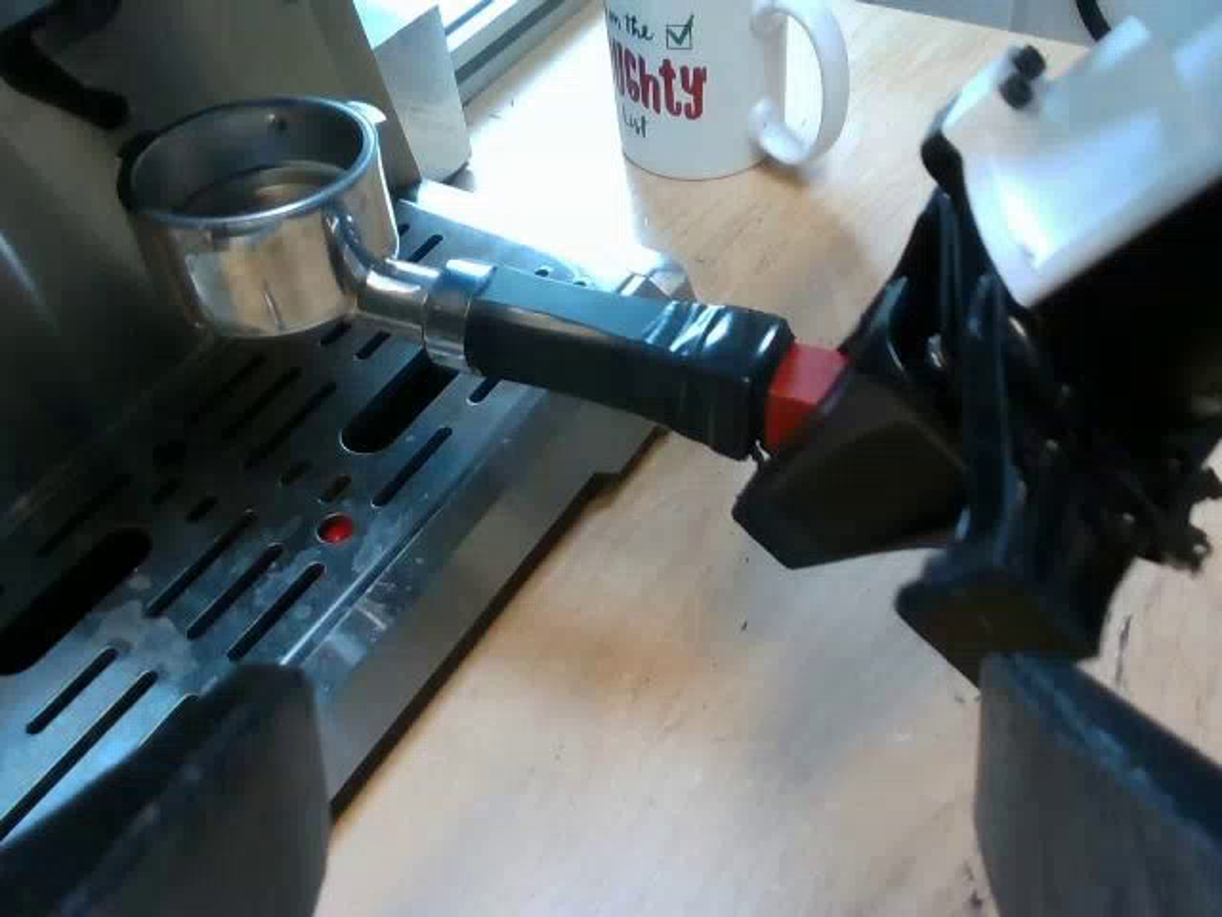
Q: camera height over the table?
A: It's 12.2 in up.
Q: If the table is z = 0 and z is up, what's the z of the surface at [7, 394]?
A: It's 3.6 in up.
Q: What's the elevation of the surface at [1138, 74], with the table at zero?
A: It's 8.5 in up.
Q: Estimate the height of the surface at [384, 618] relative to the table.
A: It's 2.0 in up.
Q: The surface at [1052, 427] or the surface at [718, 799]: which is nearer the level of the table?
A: The surface at [718, 799] is lower.
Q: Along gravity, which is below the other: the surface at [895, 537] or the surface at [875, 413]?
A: It's the surface at [895, 537].
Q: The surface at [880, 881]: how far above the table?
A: It's 0.0 in up.
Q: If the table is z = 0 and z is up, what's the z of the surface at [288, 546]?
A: Its height is 2.2 in.
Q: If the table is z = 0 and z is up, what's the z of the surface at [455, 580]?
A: It's 1.7 in up.
